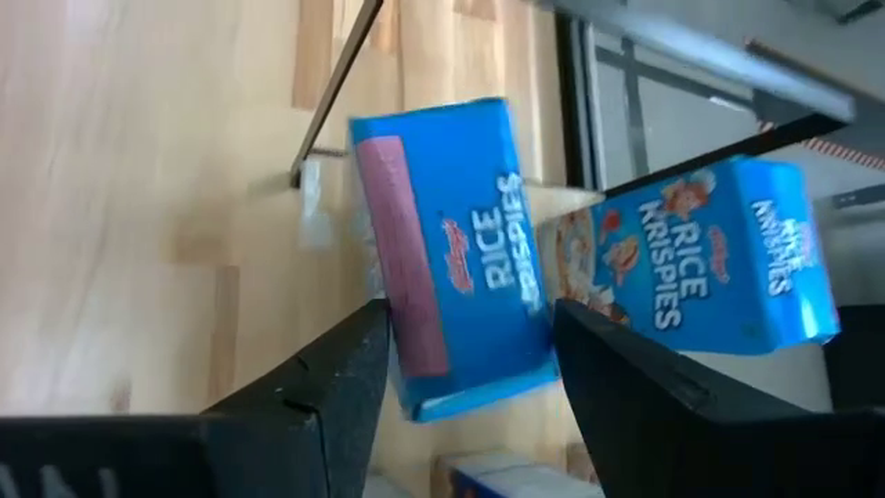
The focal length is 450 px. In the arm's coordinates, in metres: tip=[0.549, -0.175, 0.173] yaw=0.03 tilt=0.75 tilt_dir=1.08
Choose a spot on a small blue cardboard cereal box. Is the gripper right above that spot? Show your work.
Small blue cardboard cereal box: at (450, 277)
Going straight down, the gripper lands at: (482, 323)
Error right in the image ≈ -0.012 m
Error up in the image ≈ 0.009 m
Image right, in the arm's axes = (cos(yaw), sin(yaw)) = (cos(0.03), sin(0.03)) = (1.000, 0.030)
Image up, in the arm's axes = (-sin(yaw), cos(yaw)) = (-0.030, 1.000)
Move = error right · image right + error up · image up = -0.012 · (1.000, 0.030) + 0.009 · (-0.030, 1.000) = (-0.012, 0.009) m
New position = tip + move = (0.549, -0.175) + (-0.012, 0.009) = (0.537, -0.166) m
Length of the move = √((-0.012)² + 0.009²) = 0.015 m
Lined up (within 0.02 m)? 0.015 < 0.02, so yes
